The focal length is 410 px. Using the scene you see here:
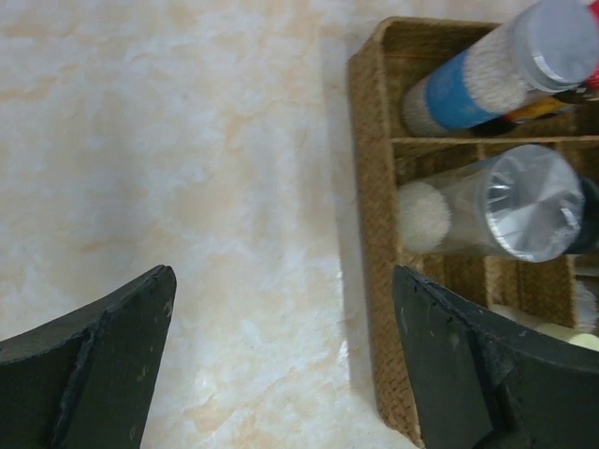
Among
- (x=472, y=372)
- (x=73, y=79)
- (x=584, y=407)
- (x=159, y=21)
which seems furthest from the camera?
(x=159, y=21)

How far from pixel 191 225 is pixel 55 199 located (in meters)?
0.108

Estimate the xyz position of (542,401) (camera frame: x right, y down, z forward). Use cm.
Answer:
(3.9, 2.8, 6.6)

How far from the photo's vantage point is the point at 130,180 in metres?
0.326

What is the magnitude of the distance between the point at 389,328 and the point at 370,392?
7.7cm

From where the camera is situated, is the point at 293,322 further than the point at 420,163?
No

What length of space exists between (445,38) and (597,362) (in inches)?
14.48

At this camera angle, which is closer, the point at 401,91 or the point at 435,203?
the point at 435,203

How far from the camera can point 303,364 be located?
0.359 m

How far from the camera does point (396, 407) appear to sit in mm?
340

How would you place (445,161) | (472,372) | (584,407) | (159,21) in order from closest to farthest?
(584,407) → (472,372) → (159,21) → (445,161)

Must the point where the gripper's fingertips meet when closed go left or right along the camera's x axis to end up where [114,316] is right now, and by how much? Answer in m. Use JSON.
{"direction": "left", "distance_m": 0.038}

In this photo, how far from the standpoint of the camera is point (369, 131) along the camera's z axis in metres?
0.345

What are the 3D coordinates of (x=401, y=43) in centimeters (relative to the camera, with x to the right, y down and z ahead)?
(9.3, -16.6, 37.3)

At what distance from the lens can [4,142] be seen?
0.991ft

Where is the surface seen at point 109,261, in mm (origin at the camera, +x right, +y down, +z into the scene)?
(-153, 30, 319)

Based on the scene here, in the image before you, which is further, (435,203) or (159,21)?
(159,21)

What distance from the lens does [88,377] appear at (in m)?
0.082

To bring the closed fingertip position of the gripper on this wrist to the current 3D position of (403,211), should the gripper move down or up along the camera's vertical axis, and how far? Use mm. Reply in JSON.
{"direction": "up", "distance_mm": 30}

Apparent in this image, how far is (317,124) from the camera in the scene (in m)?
0.374

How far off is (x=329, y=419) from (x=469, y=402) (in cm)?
30.4

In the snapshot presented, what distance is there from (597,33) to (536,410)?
29.6 centimetres

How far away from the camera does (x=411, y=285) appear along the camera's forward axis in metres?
0.129

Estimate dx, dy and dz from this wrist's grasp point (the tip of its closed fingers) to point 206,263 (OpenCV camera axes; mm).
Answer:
(-73, 14, 191)

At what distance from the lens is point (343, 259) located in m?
0.374

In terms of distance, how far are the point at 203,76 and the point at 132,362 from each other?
296 millimetres

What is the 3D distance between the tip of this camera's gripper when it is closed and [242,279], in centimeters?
20.5
